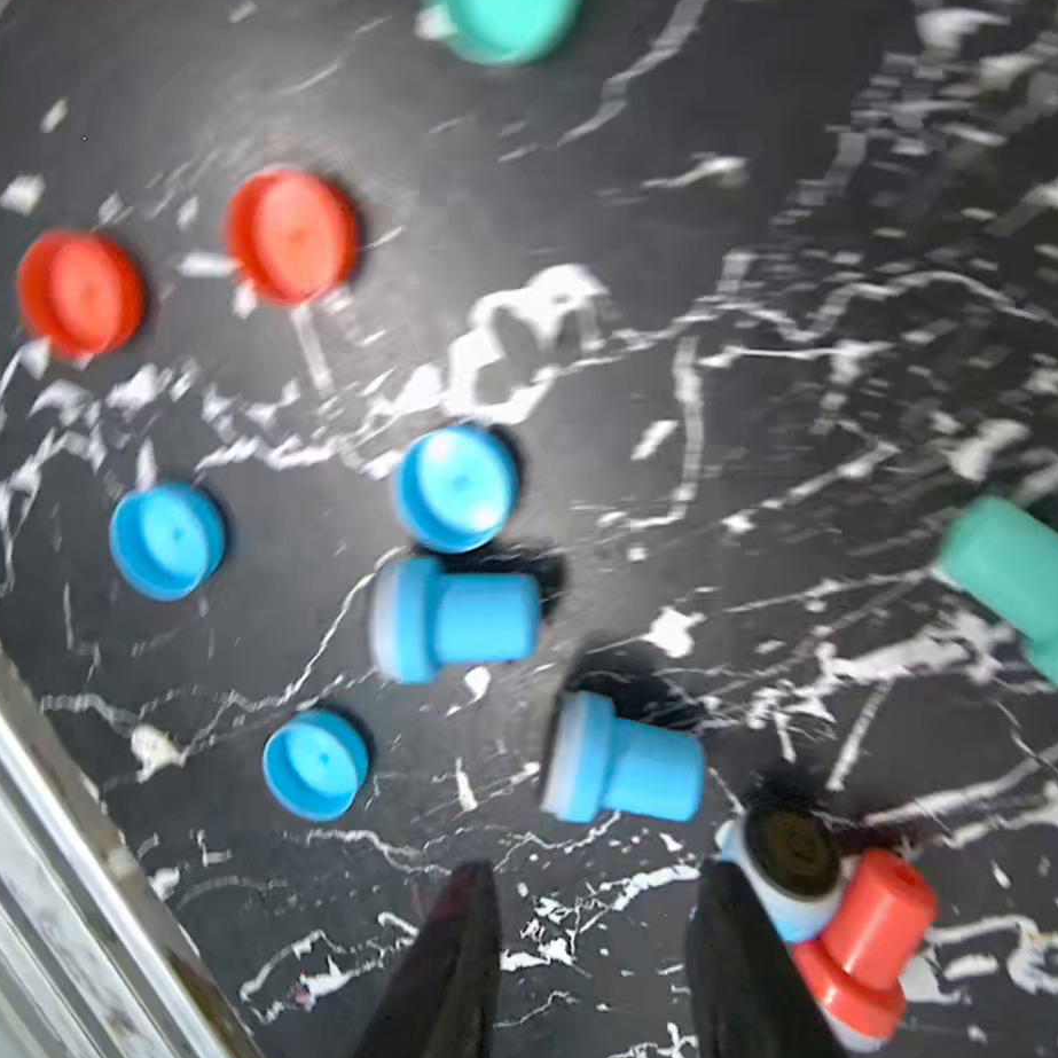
if the fingers only open to 10 millimetres, is the red cap seen at (84, 298) narrow enough for them? Answer in JSON. Answer: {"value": false}
camera fixed. does the red cap seen at (84, 298) move left or right to get centred horizontally? Answer in JSON. Answer: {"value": "right"}
